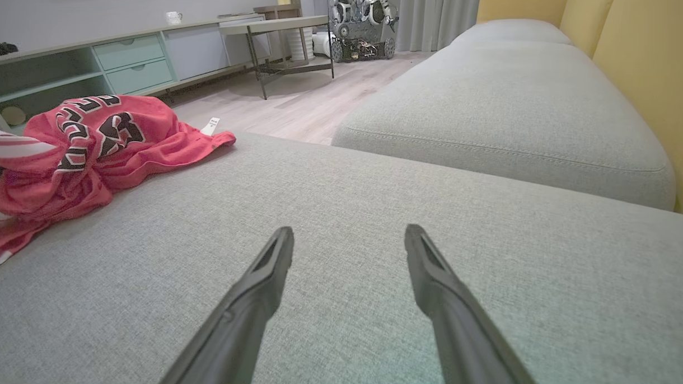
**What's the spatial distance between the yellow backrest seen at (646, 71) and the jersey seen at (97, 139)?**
Measured in 3D, the distance from the yellow backrest seen at (646, 71) to the jersey seen at (97, 139) is 99.3 cm.

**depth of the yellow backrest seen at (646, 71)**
The z-distance from the camera to the yellow backrest seen at (646, 71) is 58.2 cm.

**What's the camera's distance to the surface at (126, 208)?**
The estimated depth of the surface at (126, 208) from the camera is 28.0 cm.

